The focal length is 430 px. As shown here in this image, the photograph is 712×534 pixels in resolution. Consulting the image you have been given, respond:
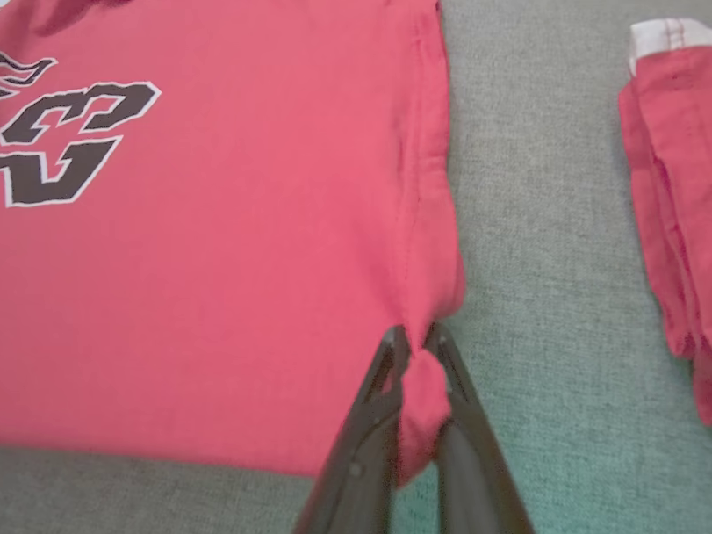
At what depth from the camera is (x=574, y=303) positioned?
0.141m

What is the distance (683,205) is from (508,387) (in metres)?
0.078

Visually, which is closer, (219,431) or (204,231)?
(219,431)

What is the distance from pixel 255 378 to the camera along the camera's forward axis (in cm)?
14.0

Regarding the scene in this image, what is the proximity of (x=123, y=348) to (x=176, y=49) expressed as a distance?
182 mm

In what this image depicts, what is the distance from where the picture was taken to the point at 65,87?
25.2 cm

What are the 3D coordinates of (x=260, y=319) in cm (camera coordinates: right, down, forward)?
(-3.2, 1.8, 15.2)

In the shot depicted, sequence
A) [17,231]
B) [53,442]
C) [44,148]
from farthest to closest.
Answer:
[44,148] → [17,231] → [53,442]

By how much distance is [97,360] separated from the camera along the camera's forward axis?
0.500ft

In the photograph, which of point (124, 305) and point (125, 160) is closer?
point (124, 305)

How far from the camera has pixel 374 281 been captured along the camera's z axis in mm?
149

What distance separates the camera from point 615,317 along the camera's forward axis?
136mm

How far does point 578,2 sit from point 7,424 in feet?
1.081

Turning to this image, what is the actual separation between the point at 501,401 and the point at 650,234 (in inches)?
3.14

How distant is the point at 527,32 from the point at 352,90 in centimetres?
10.1

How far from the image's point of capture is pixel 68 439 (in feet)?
0.466

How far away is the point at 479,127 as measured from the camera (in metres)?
0.188

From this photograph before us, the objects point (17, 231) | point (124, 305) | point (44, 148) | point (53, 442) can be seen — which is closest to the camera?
point (53, 442)

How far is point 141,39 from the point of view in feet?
0.895

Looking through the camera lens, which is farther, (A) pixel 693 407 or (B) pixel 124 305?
(B) pixel 124 305

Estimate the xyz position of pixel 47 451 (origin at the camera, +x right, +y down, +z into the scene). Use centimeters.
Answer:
(-10.5, 6.3, 15.4)

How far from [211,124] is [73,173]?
63 mm

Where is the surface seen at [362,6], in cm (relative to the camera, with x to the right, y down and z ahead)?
(0.4, -14.6, 25.6)
